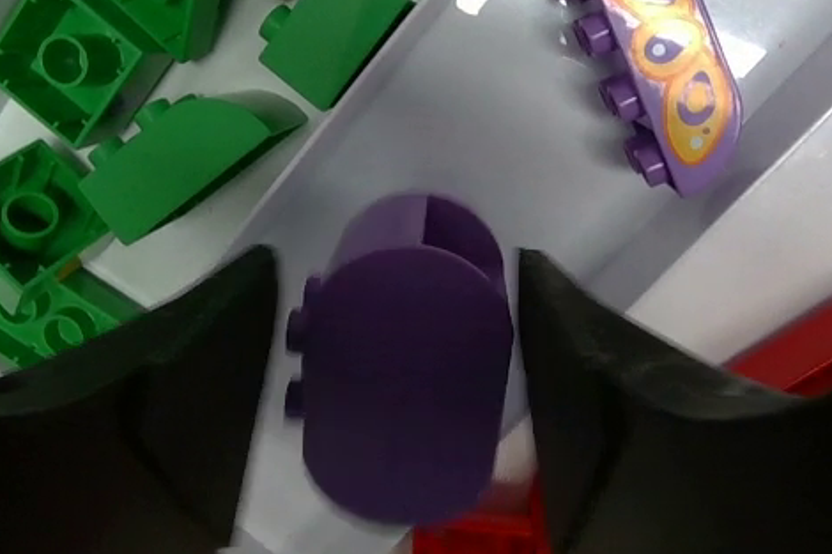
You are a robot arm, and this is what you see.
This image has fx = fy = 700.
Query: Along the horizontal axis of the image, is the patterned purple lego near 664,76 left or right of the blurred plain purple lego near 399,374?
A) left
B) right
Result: B) right
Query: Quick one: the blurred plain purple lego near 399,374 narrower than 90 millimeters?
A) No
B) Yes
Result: B) Yes
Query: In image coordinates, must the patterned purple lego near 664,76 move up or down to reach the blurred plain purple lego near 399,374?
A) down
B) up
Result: A) down
